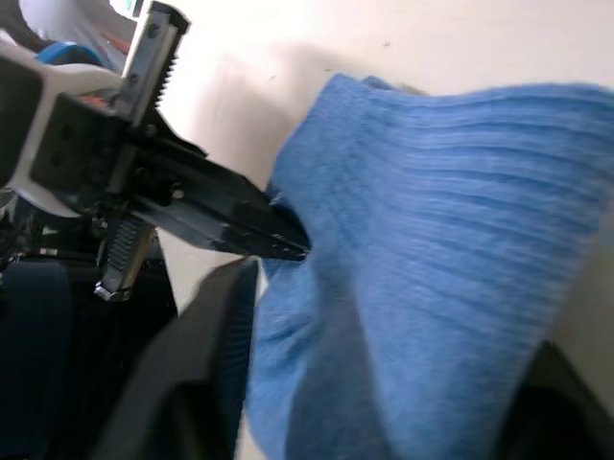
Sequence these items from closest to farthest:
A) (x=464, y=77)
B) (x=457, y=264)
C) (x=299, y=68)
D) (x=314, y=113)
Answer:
(x=457, y=264) < (x=464, y=77) < (x=314, y=113) < (x=299, y=68)

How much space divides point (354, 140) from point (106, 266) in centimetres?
11.7

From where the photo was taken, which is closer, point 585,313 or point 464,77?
point 585,313

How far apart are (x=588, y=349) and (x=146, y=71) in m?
0.145

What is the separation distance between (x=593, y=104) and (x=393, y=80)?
71mm

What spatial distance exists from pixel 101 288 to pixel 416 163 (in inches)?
5.64

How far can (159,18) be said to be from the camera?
0.126 m

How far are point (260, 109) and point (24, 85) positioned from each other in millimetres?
106

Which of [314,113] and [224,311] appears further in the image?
[314,113]

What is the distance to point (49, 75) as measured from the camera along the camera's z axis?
12.0cm

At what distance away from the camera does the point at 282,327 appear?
0.113m

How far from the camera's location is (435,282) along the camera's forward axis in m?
0.065

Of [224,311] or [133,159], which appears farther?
[133,159]

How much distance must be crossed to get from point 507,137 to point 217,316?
0.058 meters

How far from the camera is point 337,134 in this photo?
0.373 feet

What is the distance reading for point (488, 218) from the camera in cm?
6.2

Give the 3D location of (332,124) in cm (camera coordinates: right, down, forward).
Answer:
(0.8, -3.2, 11.7)

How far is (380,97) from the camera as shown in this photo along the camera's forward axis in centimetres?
10.3

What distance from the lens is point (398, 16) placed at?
12.5cm

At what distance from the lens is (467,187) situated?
0.215ft

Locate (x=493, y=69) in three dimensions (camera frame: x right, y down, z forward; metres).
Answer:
(0.046, -0.039, 0.093)

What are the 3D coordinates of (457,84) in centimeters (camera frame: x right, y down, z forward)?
(4.0, -3.8, 10.0)

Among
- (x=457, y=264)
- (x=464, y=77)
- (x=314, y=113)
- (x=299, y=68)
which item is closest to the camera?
(x=457, y=264)
